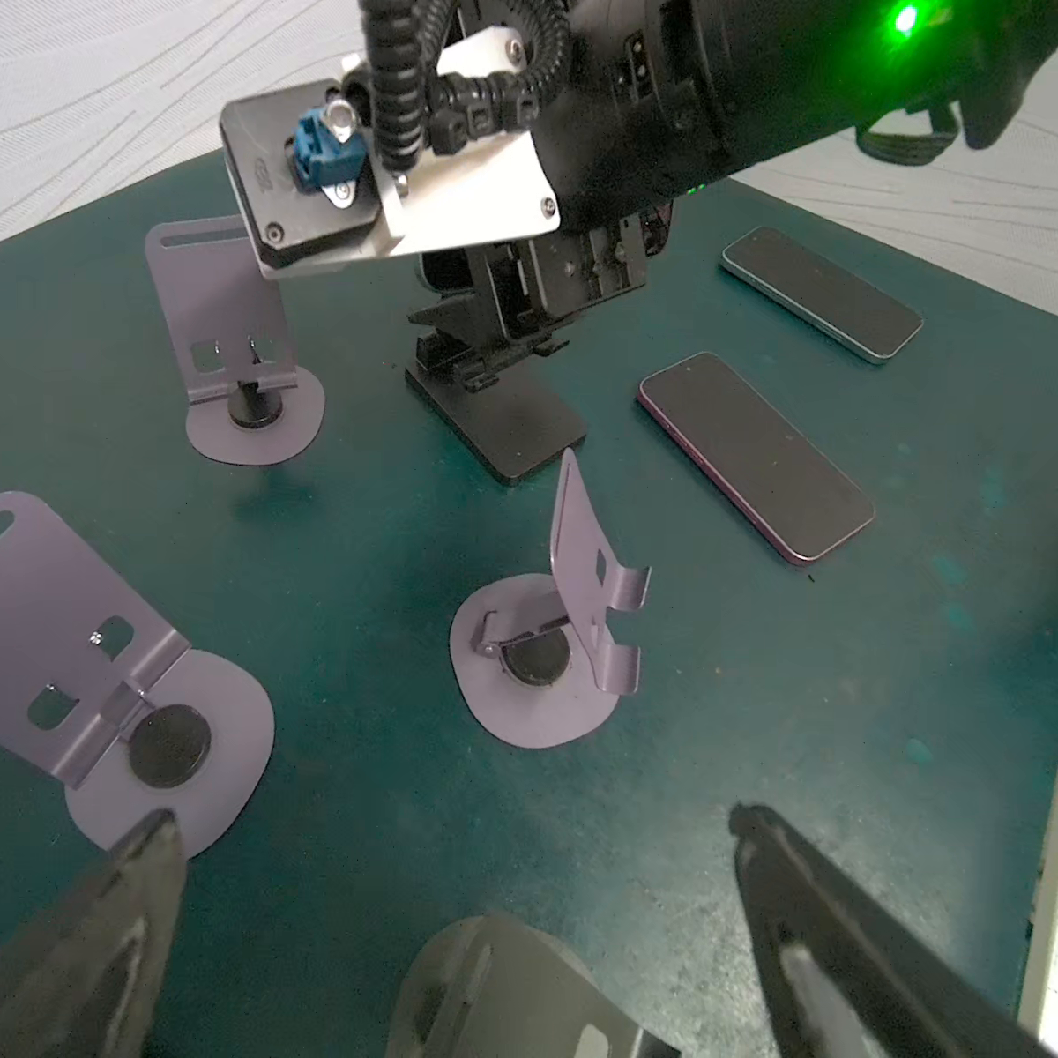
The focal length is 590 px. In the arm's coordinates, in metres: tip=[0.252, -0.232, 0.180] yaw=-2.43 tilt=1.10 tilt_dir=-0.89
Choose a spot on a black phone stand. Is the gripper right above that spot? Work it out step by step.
Black phone stand: pixel (501, 421)
Spot straight below the gripper: (427, 926)
Gap right in the picture ≈ 0.042 m
Gap up in the picture ≈ 0.248 m
Picture right, in the arm's axes = (cos(yaw), sin(yaw)) = (cos(-2.43), sin(-2.43)) = (-0.757, -0.653)
Picture up, in the arm's axes = (-sin(yaw), cos(yaw)) = (0.653, -0.757)
Move = gap right × picture right + gap up × picture up = 0.042 × (-0.757, -0.653) + 0.248 × (0.653, -0.757) = (0.130, -0.215) m
Goal = tip + move = (0.252, -0.232) + (0.130, -0.215) = (0.382, -0.447) m
Distance to move = √(0.130² + (-0.215)²) = 0.251 m
Lined up (within 0.02 m)? 0.251 ≥ 0.02, so no
